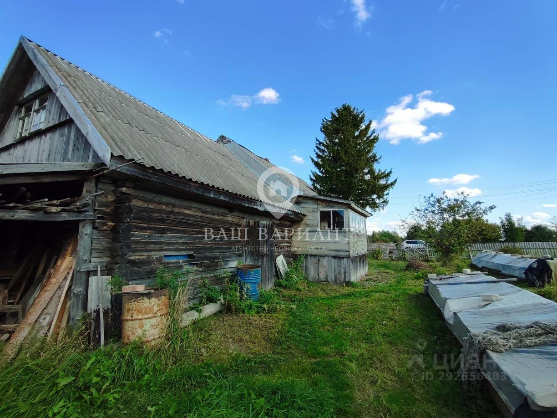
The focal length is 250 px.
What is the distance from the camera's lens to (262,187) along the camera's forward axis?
30.9 feet

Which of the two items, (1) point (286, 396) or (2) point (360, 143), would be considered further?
(2) point (360, 143)

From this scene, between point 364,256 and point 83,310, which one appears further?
point 364,256

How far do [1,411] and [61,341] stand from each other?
1.05m

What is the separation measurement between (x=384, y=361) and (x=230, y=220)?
4602 millimetres

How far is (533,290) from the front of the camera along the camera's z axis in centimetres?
747

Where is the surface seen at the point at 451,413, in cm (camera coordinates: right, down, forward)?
(184, 217, 265)

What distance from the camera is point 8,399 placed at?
96.1 inches

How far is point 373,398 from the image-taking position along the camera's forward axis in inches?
116

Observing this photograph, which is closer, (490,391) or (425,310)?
(490,391)

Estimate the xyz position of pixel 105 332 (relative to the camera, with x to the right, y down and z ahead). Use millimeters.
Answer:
(-2530, 1810, 3660)

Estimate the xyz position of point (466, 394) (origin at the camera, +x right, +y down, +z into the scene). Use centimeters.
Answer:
(216, 213, 287)

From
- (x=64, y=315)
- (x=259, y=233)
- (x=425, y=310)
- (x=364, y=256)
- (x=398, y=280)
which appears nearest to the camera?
(x=64, y=315)

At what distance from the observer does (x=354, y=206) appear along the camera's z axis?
34.1ft

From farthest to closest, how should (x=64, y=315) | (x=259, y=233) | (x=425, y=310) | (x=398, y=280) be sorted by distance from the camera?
(x=398, y=280), (x=259, y=233), (x=425, y=310), (x=64, y=315)

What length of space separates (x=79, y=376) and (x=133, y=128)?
460cm

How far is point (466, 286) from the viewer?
563 cm

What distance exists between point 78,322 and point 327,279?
8.26 m

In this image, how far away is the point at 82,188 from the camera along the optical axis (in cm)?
434

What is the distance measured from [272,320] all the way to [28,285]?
4511 millimetres

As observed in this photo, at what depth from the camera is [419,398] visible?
2.91 meters

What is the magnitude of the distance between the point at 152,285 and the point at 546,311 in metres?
5.89

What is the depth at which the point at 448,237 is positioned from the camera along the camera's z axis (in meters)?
14.3
